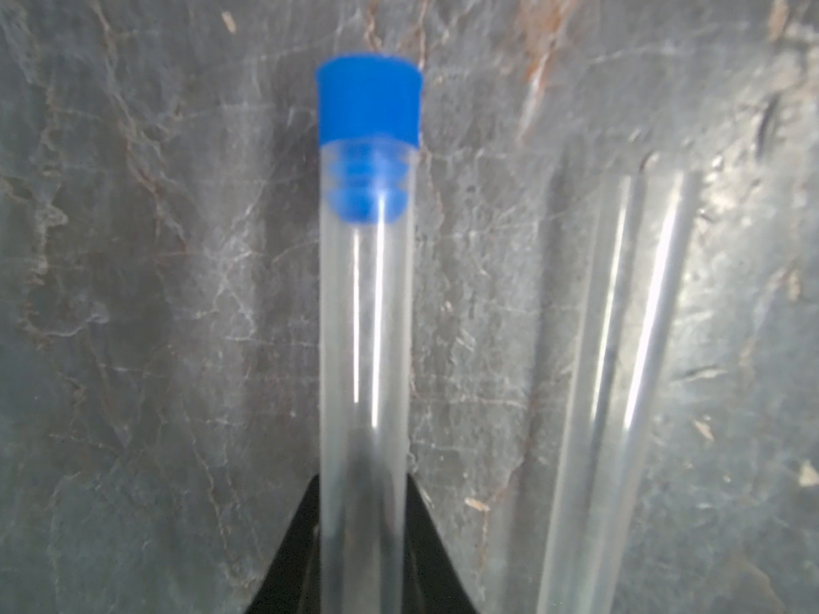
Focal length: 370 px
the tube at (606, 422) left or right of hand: right
